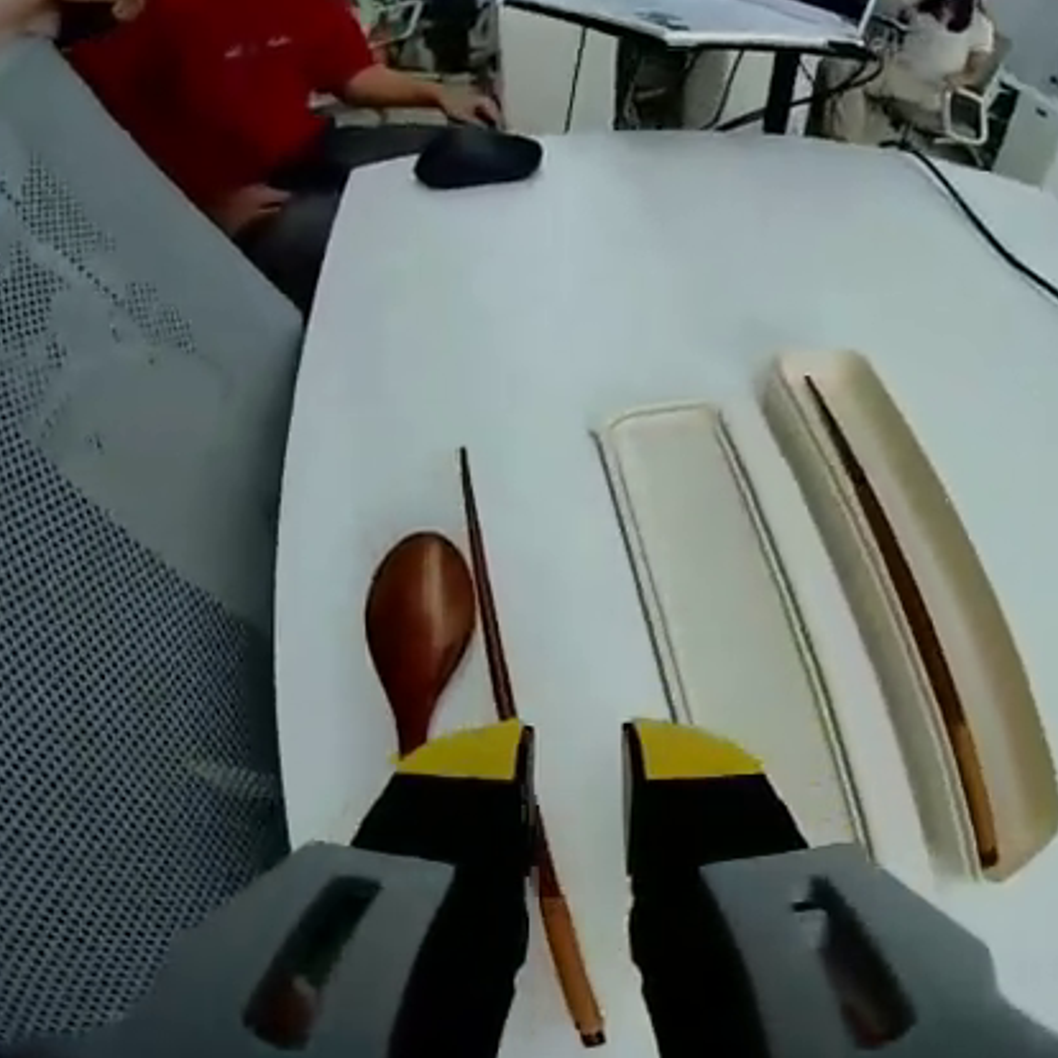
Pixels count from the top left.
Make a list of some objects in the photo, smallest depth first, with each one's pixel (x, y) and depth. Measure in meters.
1. brown wooden chopstick: [921, 624]; 0.170 m
2. brown wooden spoon: [420, 604]; 0.180 m
3. beige case lid: [732, 645]; 0.181 m
4. black computer mouse: [458, 157]; 0.350 m

